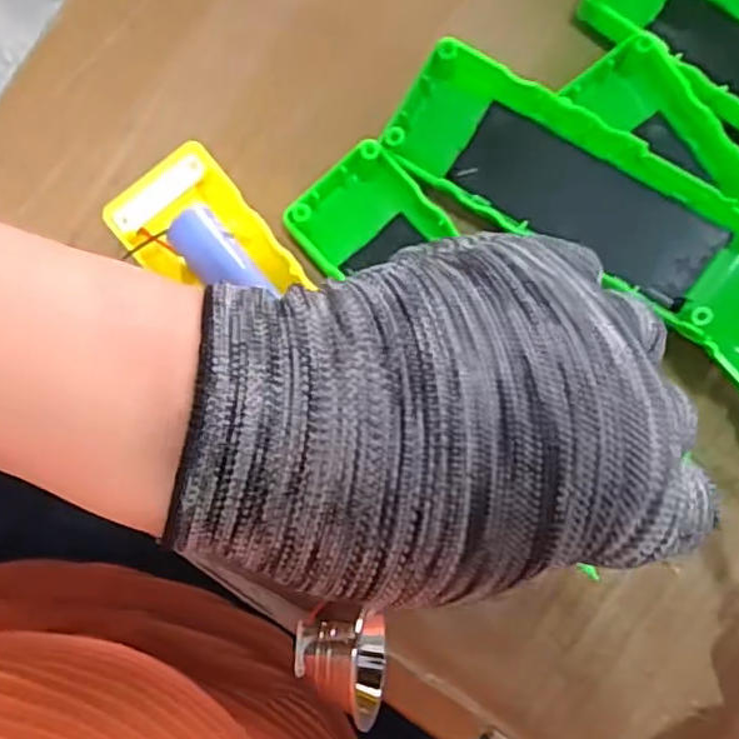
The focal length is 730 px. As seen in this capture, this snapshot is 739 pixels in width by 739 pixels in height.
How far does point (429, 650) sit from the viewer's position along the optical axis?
0.864 feet

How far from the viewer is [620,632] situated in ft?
0.893

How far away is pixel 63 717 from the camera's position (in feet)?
0.598

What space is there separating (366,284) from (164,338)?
49 mm

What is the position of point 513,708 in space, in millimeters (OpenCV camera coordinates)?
(52, 127, 264)

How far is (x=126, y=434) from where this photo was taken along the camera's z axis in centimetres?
15.5

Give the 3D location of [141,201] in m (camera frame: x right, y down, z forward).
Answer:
(-0.081, -0.056, 0.256)

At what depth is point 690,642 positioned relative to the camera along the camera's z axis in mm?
275

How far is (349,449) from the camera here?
152 millimetres

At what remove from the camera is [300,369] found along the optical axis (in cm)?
16.0

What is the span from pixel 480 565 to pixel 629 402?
0.144ft

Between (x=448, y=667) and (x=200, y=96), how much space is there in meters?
0.229

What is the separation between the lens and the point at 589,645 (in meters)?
0.269

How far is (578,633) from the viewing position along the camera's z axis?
0.269 metres

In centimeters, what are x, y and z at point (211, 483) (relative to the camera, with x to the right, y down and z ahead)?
(-3.5, 2.6, 15.3)

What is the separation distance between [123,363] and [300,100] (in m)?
0.161

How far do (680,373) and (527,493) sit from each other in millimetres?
169

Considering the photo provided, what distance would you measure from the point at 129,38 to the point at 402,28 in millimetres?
99
